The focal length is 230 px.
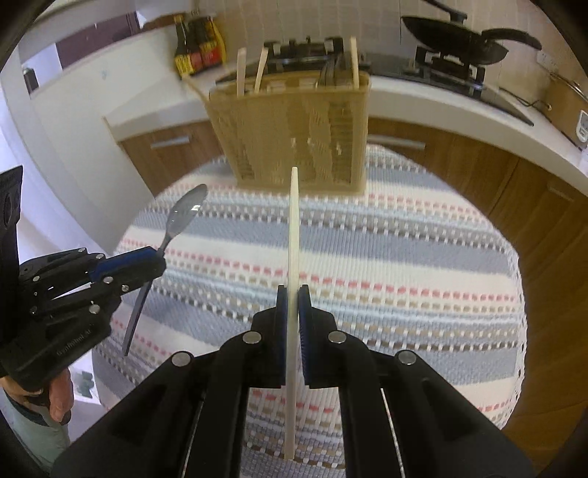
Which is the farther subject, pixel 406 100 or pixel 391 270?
pixel 406 100

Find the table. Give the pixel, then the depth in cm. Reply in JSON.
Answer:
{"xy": [392, 251], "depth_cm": 23.1}

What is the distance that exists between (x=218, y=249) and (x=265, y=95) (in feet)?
0.609

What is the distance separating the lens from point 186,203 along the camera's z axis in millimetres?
162

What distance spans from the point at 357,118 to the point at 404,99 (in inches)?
6.09

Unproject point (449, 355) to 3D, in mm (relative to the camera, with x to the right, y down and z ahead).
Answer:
(150, 112, 157)

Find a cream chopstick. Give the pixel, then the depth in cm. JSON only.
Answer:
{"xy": [294, 228], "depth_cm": 13.7}

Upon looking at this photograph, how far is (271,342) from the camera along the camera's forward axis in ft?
0.268

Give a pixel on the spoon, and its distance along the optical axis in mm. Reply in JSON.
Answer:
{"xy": [184, 213], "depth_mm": 163}

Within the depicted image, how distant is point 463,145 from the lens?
296 millimetres

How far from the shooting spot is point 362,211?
0.269 m

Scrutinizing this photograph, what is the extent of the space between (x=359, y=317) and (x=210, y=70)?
0.910 meters

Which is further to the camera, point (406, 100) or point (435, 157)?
point (435, 157)

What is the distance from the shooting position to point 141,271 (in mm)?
132

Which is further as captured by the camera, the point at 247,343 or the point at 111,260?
the point at 111,260

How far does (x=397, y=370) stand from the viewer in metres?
0.060

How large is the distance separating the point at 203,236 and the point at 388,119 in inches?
13.15

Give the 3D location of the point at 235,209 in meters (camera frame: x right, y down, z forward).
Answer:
(-0.080, -0.040, 0.305)

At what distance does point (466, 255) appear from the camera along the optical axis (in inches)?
8.27

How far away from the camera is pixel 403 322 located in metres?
0.187
